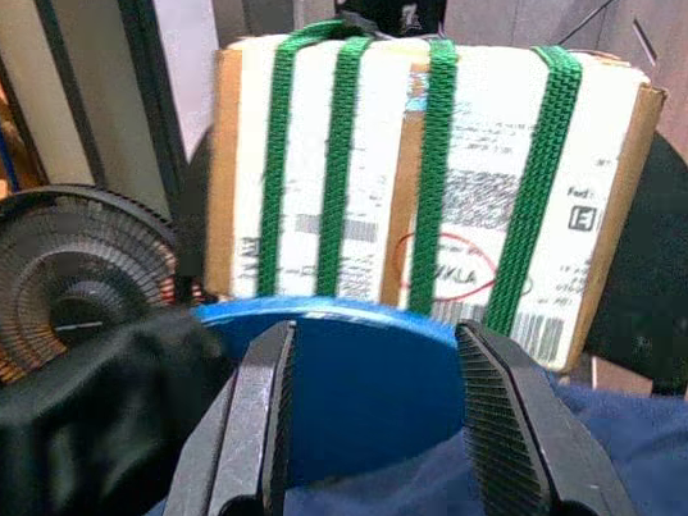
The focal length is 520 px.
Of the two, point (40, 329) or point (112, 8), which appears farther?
point (112, 8)

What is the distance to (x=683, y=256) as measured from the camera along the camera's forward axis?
0.367 metres

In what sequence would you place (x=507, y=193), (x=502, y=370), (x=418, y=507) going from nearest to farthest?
(x=502, y=370)
(x=418, y=507)
(x=507, y=193)

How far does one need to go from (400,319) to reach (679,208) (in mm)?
233

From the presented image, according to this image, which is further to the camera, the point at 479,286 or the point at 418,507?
the point at 479,286

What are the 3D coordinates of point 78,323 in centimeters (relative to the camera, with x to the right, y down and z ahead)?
(-32.0, 7.9, 60.7)

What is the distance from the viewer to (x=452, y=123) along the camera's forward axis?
0.932ft

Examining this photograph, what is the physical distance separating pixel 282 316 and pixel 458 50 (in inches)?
6.92

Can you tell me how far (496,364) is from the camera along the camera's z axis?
3.59 inches

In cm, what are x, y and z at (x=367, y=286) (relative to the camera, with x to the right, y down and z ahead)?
(1.4, 1.7, 31.4)

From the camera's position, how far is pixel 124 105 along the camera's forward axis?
3.395ft

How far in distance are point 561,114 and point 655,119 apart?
0.150ft

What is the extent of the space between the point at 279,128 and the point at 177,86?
0.914 metres

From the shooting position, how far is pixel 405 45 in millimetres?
301

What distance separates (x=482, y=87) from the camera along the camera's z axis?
278mm

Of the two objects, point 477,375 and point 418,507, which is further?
point 418,507

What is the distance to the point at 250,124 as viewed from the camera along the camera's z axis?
0.315 meters

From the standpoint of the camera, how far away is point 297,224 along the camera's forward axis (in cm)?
31.9

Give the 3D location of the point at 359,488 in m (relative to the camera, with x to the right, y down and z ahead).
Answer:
(0.008, 0.121, 0.268)

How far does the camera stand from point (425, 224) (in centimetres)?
29.6

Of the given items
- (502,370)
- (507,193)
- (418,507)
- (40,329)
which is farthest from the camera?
(40,329)

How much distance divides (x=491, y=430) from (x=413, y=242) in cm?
21.5

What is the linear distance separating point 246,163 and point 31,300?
1.434ft
